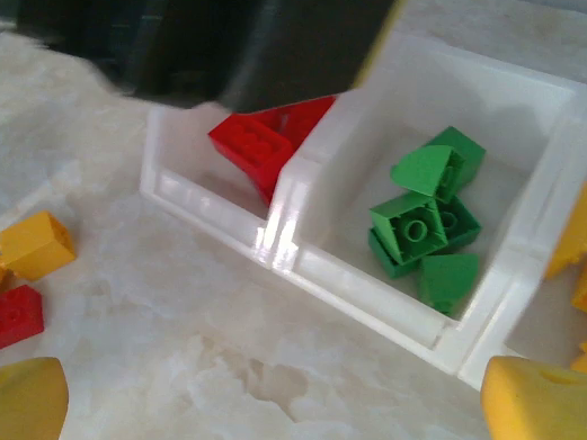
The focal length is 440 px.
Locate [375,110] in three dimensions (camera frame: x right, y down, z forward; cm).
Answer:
(5.2, -7.0, 28.5)

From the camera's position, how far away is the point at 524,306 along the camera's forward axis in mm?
211

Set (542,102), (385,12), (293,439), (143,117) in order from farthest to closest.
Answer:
(143,117), (542,102), (293,439), (385,12)

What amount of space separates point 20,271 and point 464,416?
0.310m

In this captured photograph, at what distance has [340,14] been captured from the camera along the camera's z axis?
93 millimetres

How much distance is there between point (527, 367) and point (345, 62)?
0.074 metres

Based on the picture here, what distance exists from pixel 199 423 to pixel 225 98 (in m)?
0.231

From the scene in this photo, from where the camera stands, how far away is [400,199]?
27.4 centimetres

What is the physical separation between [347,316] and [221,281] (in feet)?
0.298

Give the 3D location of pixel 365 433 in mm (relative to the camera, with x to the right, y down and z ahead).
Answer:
(41, 121, 254)

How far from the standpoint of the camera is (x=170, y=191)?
31.0cm

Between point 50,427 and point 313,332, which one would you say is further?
point 313,332

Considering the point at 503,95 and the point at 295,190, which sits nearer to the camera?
the point at 295,190

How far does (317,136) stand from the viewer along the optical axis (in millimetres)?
269

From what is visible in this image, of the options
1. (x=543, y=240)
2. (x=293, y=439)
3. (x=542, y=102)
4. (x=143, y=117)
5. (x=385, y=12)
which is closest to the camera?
(x=385, y=12)

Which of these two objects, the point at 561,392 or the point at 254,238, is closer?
the point at 561,392

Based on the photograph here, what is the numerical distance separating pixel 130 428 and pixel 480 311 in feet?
0.702

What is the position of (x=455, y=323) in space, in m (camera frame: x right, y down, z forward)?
(0.084, 0.054, 0.233)

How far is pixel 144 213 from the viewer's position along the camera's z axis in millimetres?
351

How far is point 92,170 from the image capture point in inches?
15.00

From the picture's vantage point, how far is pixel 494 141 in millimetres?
323

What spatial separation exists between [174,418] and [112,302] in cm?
9.6

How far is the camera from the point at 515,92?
0.285 meters
